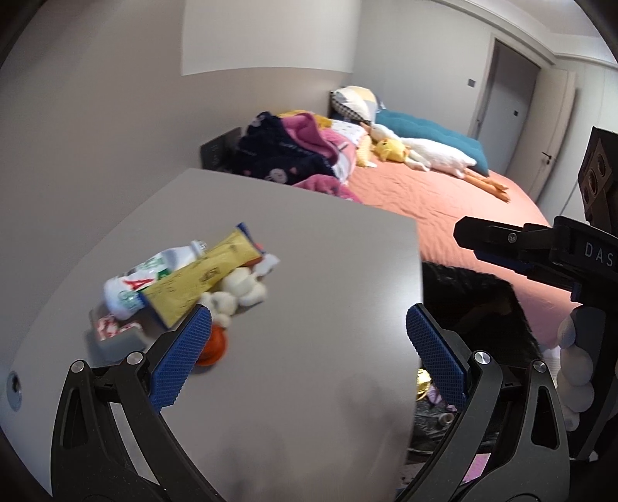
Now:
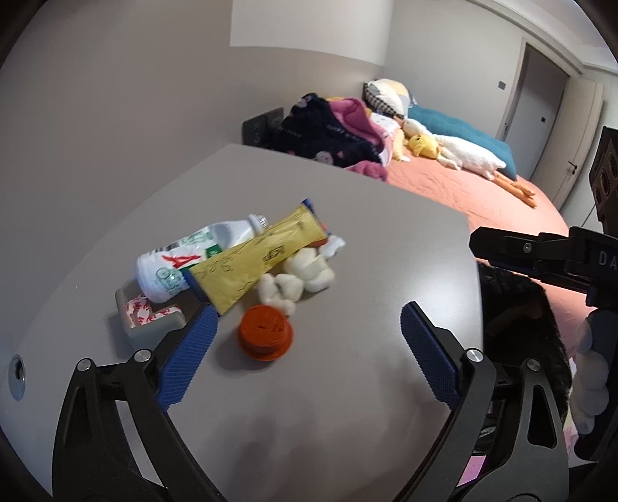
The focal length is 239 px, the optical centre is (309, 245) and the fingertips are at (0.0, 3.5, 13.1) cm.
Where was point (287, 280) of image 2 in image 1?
[222, 297]
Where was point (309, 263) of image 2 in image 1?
[240, 281]
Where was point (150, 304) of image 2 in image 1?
[117, 321]
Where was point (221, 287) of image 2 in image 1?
[168, 305]
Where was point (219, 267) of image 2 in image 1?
[165, 288]
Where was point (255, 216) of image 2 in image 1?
[197, 242]
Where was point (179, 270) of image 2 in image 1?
[136, 292]
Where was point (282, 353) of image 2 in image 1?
[217, 359]
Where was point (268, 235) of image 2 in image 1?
[204, 259]
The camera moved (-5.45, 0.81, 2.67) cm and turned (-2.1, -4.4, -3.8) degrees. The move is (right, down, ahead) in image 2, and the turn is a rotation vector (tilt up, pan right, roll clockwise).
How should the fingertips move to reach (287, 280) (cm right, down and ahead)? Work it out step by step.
Match in image 1: (222, 297)
Lens distortion: too large to triangulate
Depth ≈ 20.6 cm
Right of the camera = (x - centre x) × depth / focal length = (287 - 309) × 20.6 / 239 = -1.9 cm
Down from the camera = (y - centre y) × depth / focal length = (280 - 245) × 20.6 / 239 = 3.0 cm
Offset = (right, down, depth) - fingertips = (-1.9, 3.0, 20.6) - (0.0, 3.5, 13.1) = (-1.9, -0.5, 7.5) cm
Would closing now pinch that exact spot? no
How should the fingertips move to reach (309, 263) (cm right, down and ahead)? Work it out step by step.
Match in image 1: (240, 281)
Lens distortion: small
With the camera's turn undone = (240, 281) rotated by (2.1, 4.4, 3.8) degrees = (258, 268)
Shift in x = 258 - 309 = -51 px
Pixels from centre = 258 - 309 = -51 px
Depth = (focal length × move right - pixels from centre × move ahead) / shift = (239 × (-5.45) - (-51) × 2.67) / (-51) = (-1302.55 - (-136.17)) / (-51) = -1166.38 / (-51) = 22.9 cm
Right of the camera = (x - centre x) × depth / focal length = (309 - 309) × 22.9 / 239 = 0.0 cm
Down from the camera = (y - centre y) × depth / focal length = (263 - 245) × 22.9 / 239 = 1.7 cm
Offset = (right, down, depth) - fingertips = (0.0, 1.7, 22.9) - (0.0, 3.5, 13.1) = (0.0, -1.8, 9.8) cm
Would closing now pinch that exact spot? no
